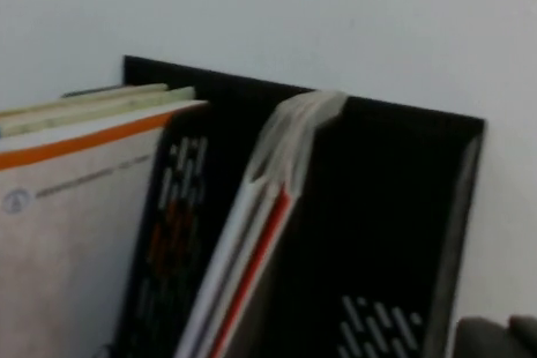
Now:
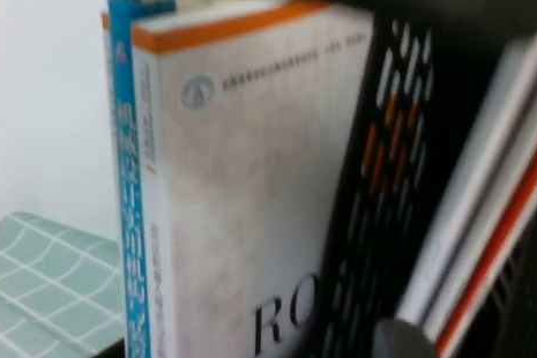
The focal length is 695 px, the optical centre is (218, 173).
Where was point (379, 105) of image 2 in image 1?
[161, 209]
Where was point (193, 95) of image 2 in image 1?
[11, 203]
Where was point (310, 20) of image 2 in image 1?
[105, 145]
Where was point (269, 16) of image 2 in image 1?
[74, 143]
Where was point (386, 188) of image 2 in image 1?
[170, 273]
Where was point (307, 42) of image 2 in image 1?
[104, 161]
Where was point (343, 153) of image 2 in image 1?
[134, 245]
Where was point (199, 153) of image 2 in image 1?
[15, 247]
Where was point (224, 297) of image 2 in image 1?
out of view
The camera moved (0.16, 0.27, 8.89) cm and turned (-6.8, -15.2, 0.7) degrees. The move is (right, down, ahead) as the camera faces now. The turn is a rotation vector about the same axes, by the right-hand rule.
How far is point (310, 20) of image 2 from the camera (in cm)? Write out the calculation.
In image 1: (105, 145)
Lens distortion: small
With the camera's turn undone = (105, 145) rotated by (6.8, 15.2, -0.7) degrees = (290, 62)
Shift in y = 62 - 20 = 42 px
Pixels from centre = 62 - 173 = -111 px
Depth = (focal length × move down - pixels from centre × move ahead) / shift = (695 × 0.27 - (-111) × 8.89) / 42 = (187.65 - (-986.79)) / 42 = 1174.44 / 42 = 28.0 cm
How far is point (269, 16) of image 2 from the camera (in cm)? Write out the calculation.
In image 1: (74, 143)
Lens distortion: small
With the camera's turn undone = (74, 143) rotated by (6.8, 15.2, -0.7) degrees = (259, 61)
Shift in y = 61 - 16 = 45 px
Pixels from centre = 61 - 173 = -112 px
Depth = (focal length × move down - pixels from centre × move ahead) / shift = (695 × 0.27 - (-112) × 8.89) / 45 = (187.65 - (-995.68)) / 45 = 1183.33 / 45 = 26.3 cm
